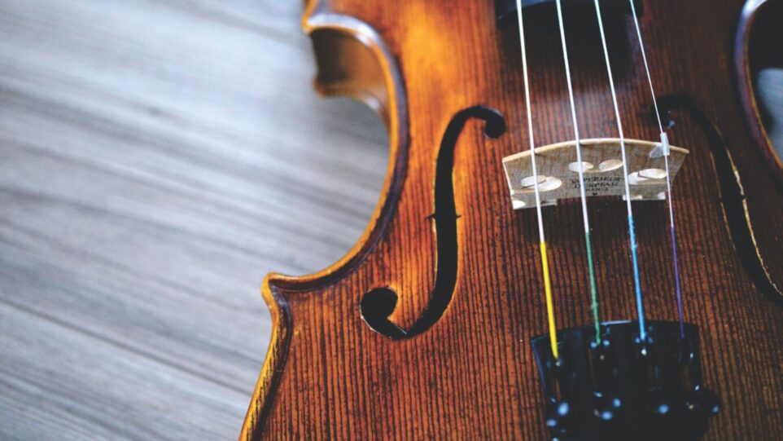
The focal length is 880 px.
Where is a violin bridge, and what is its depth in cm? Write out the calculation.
Pixel: (592, 169)
Endpoints: (506, 177), (682, 162)
Size in the image = sqrt((682 - 506)**2 + (177 - 162)**2) = 177 px
Physical size ~ 4.2 cm
Distance = focal length * physical size / size in the image = 880 * 4.2 / 177 = 20.9 cm
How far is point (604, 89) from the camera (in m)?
0.236
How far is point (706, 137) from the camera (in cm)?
23.0
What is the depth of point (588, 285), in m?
0.208
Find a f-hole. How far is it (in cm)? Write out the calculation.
Pixel: (444, 236)
Endpoints: (395, 337), (482, 108)
Size in the image = sqrt((482 - 395)**2 + (337 - 108)**2) = 245 px
Physical size ~ 6.1 cm
Distance = focal length * physical size / size in the image = 880 * 6.1 / 245 = 21.9 cm
